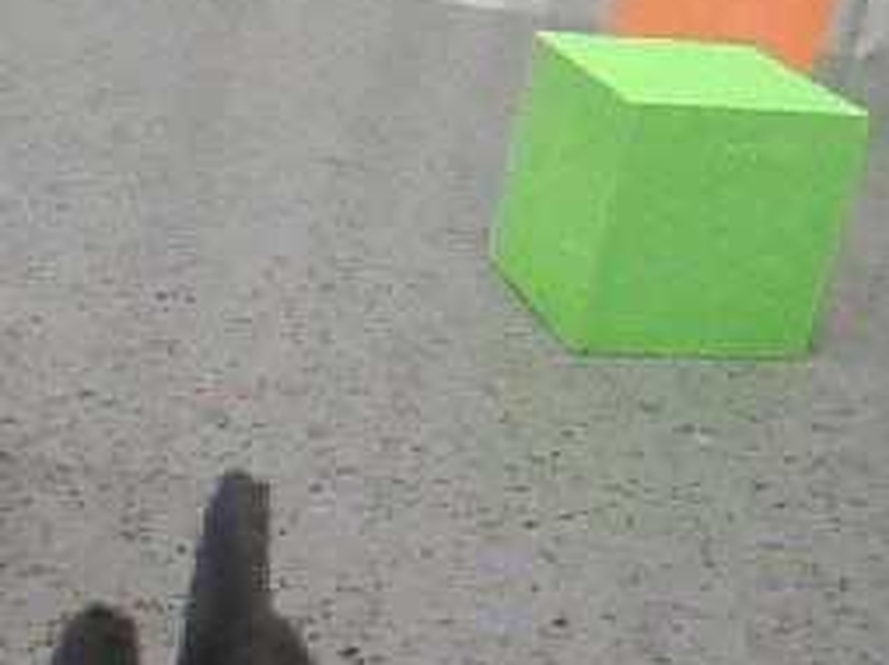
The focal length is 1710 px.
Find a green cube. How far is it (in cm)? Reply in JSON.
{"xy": [680, 176], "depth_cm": 39.0}
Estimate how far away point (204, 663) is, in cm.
11.8
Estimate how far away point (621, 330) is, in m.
0.405
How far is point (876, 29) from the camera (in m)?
0.734
